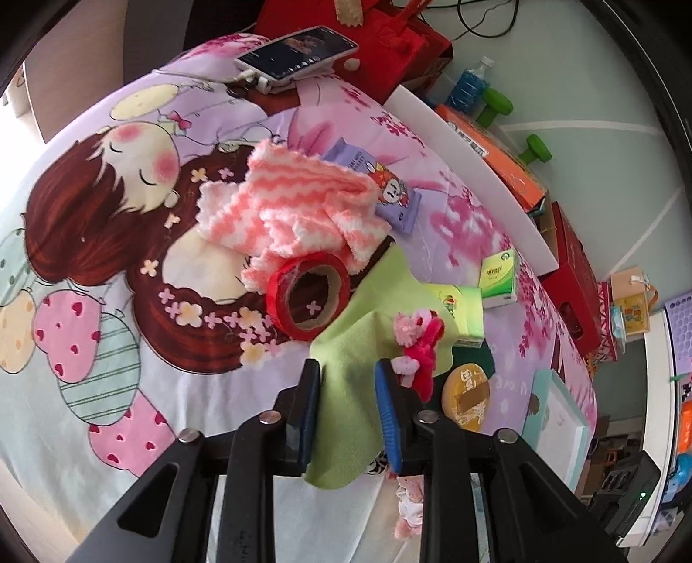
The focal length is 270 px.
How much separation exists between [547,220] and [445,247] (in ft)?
1.390

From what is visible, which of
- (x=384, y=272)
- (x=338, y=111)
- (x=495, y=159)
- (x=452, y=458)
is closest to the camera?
(x=452, y=458)

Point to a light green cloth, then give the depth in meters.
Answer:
(372,300), 0.189 meters

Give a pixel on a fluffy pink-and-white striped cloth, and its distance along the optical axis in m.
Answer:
[285,204], 0.168 m

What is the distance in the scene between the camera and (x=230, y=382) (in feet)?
0.462

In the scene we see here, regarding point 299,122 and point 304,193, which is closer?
point 304,193

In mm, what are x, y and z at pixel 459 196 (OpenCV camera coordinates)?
(149, -113, 319)

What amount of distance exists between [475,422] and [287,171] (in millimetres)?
212

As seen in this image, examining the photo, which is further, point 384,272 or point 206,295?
point 384,272

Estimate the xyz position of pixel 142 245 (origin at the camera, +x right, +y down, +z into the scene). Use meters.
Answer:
(-0.135, -0.027, 0.140)

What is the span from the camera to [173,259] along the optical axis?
0.484ft

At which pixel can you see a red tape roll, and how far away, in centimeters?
[309,295], 18.4 centimeters

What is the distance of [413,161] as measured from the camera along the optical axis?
296mm

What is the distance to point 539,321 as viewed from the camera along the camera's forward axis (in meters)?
0.338

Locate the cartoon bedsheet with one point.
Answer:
(84,348)

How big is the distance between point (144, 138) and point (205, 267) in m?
0.123

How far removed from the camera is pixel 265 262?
0.153 meters

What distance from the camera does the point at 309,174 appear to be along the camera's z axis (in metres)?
0.155

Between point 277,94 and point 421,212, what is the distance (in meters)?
0.208

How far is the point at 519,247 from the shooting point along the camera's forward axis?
1.271ft

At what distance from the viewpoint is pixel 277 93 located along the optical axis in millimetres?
239

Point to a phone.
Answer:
(298,53)
